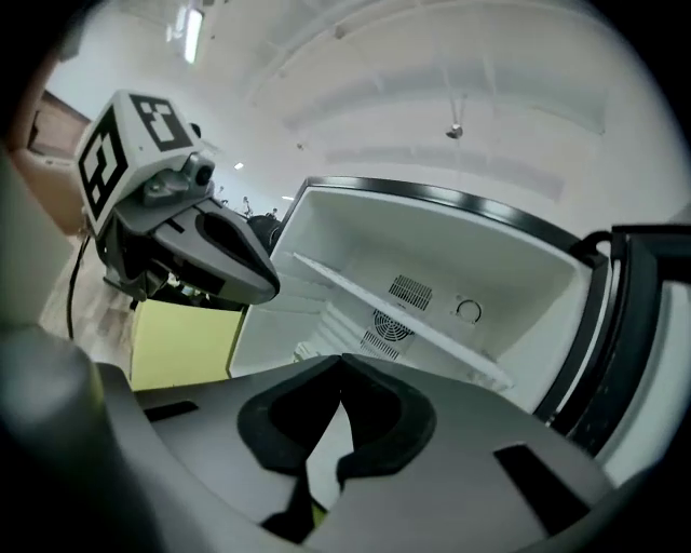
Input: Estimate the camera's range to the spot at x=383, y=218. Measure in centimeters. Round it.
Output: 22
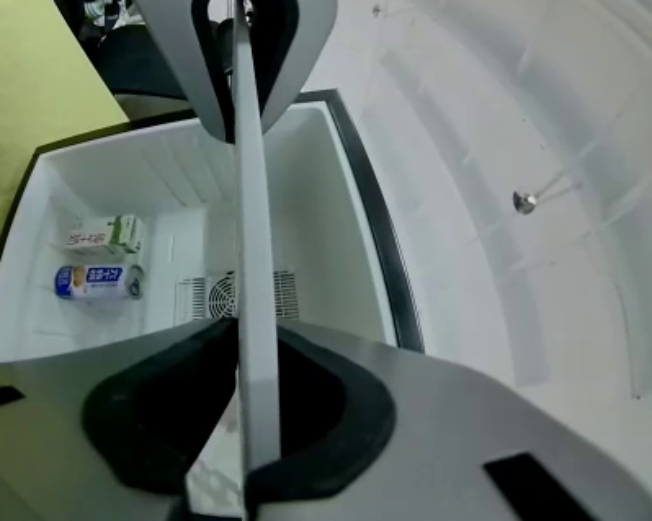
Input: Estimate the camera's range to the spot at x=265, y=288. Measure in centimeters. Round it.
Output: 8
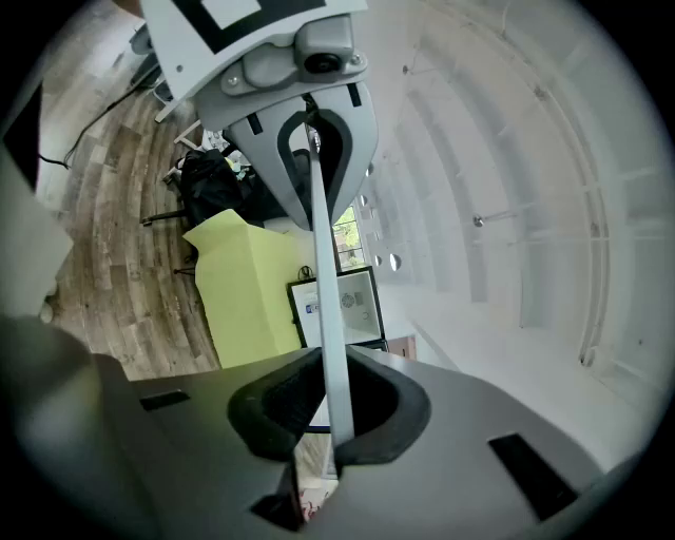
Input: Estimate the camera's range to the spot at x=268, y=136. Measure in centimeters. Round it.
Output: 8
